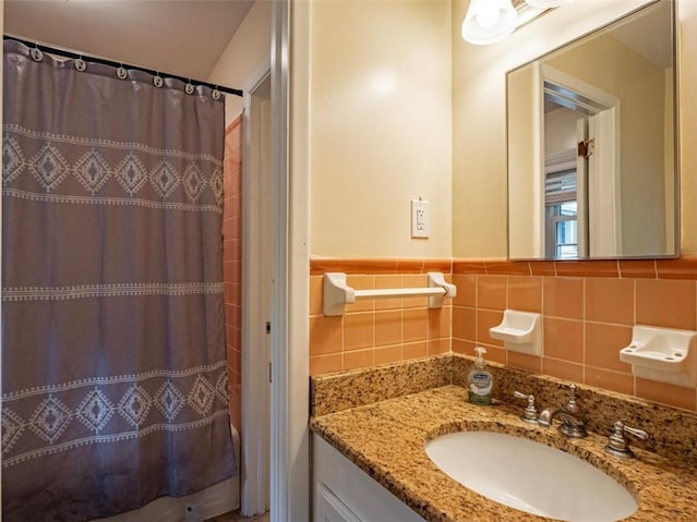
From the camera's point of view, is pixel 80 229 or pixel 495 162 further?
pixel 80 229

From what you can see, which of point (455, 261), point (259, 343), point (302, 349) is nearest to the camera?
point (302, 349)

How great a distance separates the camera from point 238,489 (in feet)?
5.87

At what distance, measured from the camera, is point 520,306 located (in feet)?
3.32

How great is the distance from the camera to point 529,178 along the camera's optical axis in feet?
3.30

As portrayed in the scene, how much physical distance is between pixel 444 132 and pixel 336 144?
1.33ft

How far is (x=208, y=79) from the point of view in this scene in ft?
7.48

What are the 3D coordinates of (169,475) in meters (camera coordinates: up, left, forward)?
(-0.91, 0.76, 1.59)

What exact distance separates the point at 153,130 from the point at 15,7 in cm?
84

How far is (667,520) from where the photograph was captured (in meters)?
0.54

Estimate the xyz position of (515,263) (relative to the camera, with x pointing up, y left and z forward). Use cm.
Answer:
(-1, -46, 103)

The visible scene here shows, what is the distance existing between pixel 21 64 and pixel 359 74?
128 centimetres

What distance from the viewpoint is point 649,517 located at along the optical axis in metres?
0.55

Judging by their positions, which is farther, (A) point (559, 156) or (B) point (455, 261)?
(B) point (455, 261)

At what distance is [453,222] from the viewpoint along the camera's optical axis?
1.19 metres

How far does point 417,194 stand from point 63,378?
146 centimetres

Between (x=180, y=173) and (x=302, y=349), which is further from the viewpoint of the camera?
(x=180, y=173)

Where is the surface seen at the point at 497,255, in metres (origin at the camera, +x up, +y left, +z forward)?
(0.02, -0.43, 1.07)

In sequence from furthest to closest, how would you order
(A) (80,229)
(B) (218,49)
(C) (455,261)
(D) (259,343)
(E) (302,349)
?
(B) (218,49), (D) (259,343), (A) (80,229), (C) (455,261), (E) (302,349)

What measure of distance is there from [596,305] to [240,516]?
5.75 feet

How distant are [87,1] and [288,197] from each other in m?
1.57

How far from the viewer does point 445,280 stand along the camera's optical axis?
3.87 ft

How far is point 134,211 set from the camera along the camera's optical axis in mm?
1539
